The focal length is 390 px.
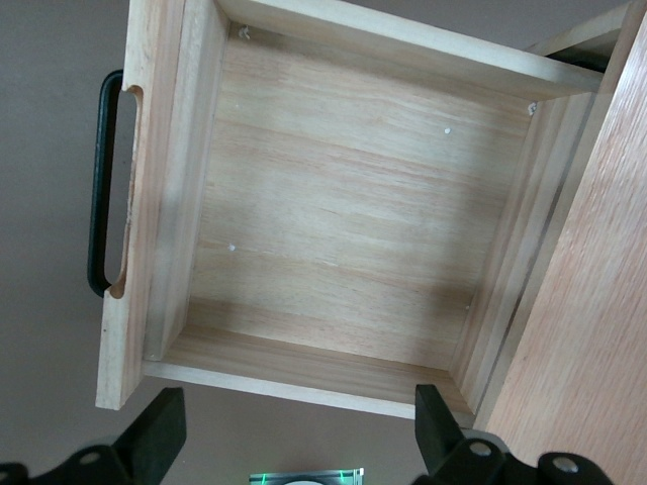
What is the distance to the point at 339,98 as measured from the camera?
1.050ft

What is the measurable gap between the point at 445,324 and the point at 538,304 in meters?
0.142

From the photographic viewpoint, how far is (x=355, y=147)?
1.087 feet

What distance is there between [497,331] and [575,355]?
2.68 inches

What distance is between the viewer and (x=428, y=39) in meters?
0.251

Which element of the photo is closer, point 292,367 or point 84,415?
point 292,367

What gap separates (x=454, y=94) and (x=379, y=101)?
62 millimetres

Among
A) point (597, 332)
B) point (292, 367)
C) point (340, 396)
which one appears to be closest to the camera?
point (597, 332)

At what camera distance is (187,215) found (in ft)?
0.983

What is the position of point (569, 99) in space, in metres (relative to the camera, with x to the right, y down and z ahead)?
(0.177, -0.109, 0.284)

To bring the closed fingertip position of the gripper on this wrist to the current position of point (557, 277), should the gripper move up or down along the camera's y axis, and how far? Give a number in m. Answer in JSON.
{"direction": "up", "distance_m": 0.034}

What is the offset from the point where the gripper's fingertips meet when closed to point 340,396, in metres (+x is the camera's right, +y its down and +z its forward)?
(0.023, 0.068, 0.154)

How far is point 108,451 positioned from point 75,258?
54.7cm

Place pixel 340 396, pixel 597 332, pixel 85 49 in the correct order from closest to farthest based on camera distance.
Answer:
1. pixel 597 332
2. pixel 340 396
3. pixel 85 49

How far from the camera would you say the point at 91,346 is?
0.595 metres

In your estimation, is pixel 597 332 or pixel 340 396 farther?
pixel 340 396

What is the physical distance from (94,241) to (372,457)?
1.910 feet

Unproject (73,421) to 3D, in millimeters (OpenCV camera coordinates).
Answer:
(-408, 279, 627)

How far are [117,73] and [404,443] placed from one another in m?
0.663

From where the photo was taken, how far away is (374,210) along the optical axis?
34.7cm

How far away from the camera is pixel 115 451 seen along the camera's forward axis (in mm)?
109

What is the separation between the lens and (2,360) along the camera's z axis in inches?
23.36

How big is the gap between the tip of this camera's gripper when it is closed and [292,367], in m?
0.184

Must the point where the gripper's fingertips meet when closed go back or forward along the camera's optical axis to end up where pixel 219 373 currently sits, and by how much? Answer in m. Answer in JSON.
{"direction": "forward", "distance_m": 0.144}

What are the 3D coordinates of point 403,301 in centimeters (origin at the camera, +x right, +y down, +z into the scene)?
(7.3, 5.1, 37.2)

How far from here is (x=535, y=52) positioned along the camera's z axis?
0.308 meters

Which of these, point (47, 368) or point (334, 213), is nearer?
point (334, 213)
